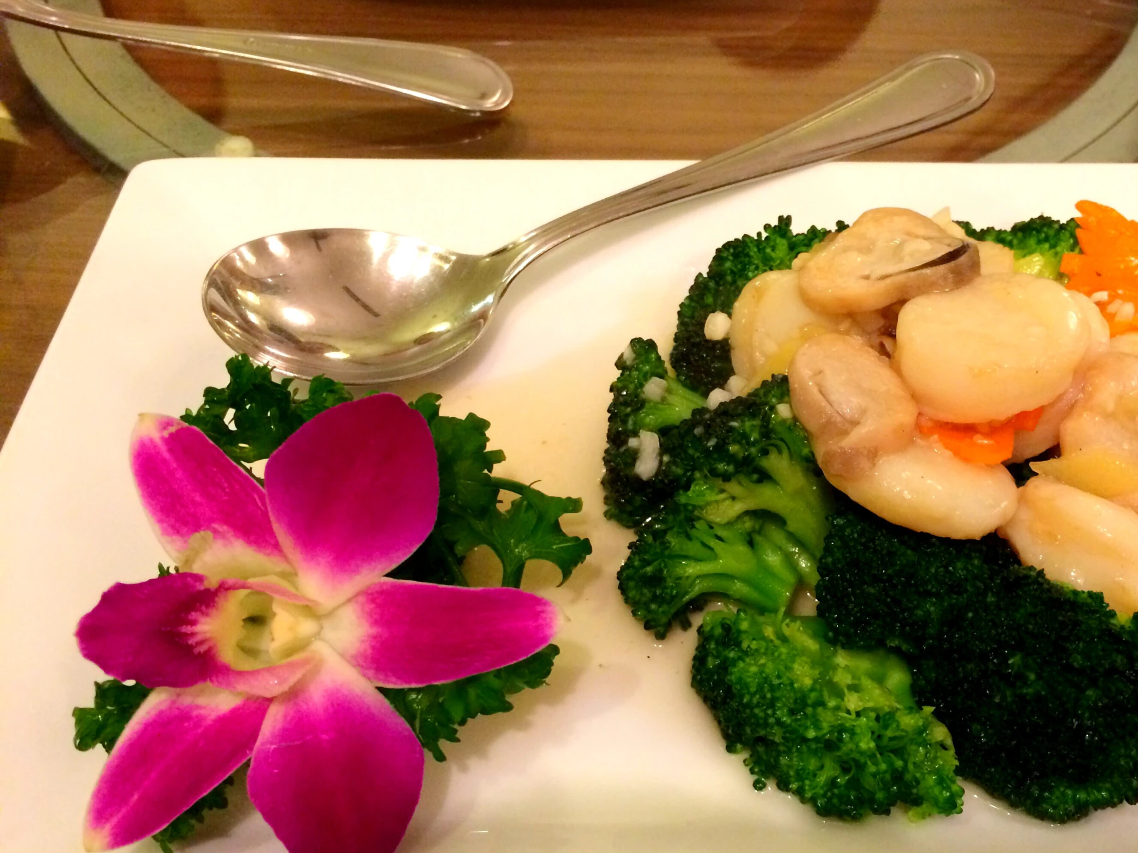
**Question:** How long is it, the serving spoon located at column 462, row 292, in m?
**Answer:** 0.184

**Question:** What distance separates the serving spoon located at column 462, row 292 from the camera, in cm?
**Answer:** 25.1

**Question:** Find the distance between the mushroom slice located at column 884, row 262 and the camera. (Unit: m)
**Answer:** 0.217

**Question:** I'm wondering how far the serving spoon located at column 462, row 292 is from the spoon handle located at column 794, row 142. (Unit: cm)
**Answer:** 9.4

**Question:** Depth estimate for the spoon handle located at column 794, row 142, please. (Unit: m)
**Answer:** 0.281

